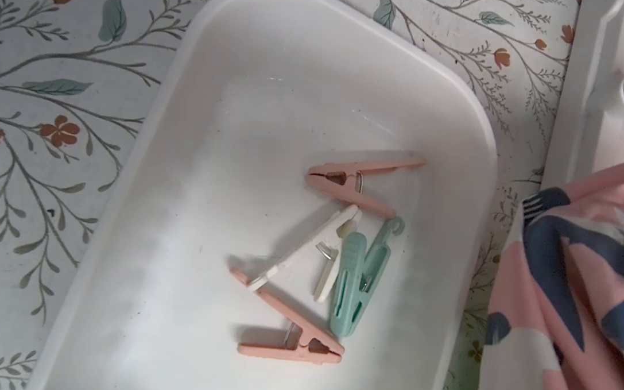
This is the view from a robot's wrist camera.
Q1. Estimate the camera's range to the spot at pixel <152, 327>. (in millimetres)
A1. 214

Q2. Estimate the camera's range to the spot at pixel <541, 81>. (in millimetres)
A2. 294

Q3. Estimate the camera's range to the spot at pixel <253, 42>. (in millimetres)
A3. 219

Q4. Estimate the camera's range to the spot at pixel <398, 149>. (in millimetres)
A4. 255

